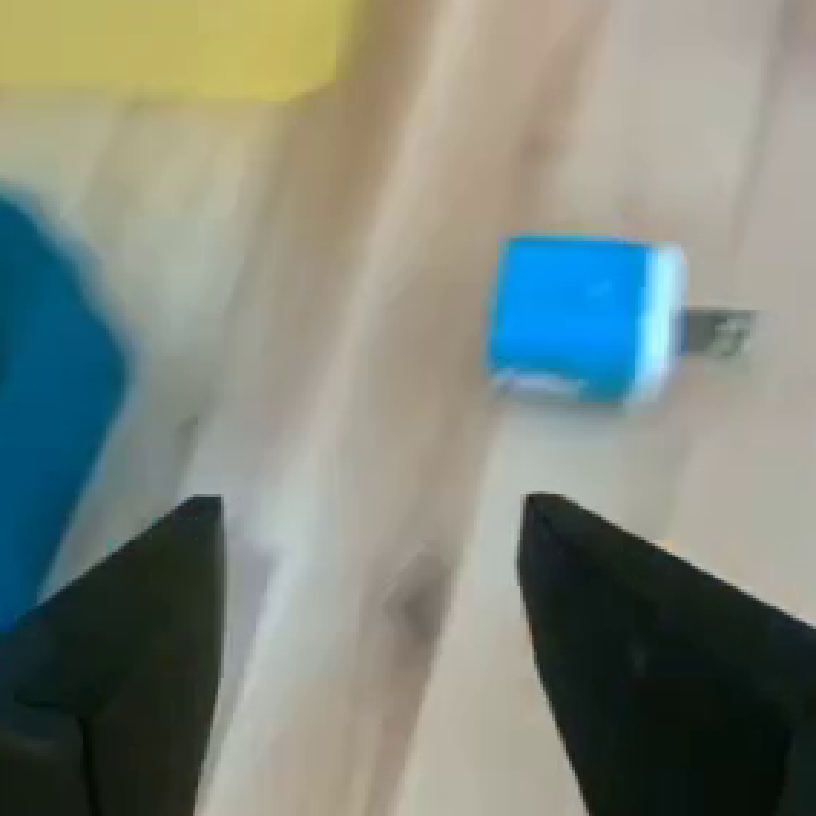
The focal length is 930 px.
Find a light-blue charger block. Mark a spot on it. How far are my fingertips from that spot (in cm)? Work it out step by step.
Where the fingertips would meet: at (383, 539), depth ≈ 11.0 cm
Light-blue charger block: at (587, 291), depth ≈ 20.4 cm
Forward = object depth - fingertip depth = 20.4 - 11.0 = 9.4 cm
Right of the fingertips ≈ 5.4 cm
Down from the fingertips ≈ -3.8 cm
Distance = √(forward² + right² + down²) = √(9.4² + 5.4² + (-3.8)²) = 11.5 cm
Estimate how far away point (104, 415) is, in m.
0.25
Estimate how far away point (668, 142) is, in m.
0.24
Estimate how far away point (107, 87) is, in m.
0.28
